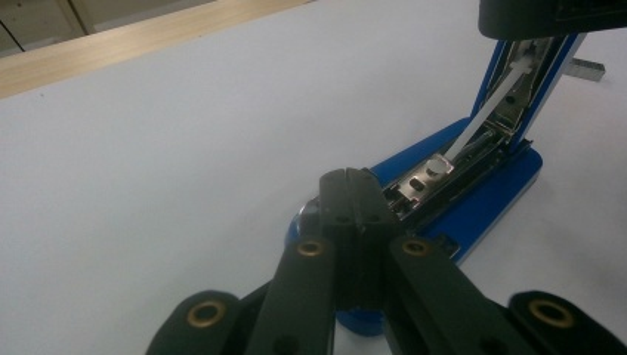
farther from lens, the surface at 450,145 or the surface at 161,80: The surface at 161,80
camera range gap the surface at 564,80 over the surface at 351,315: 12 centimetres
distance camera to the surface at 507,283: 13 centimetres
viewer distance to the surface at 33,216: 14 centimetres
estimated depth of the surface at 92,129: 18 centimetres
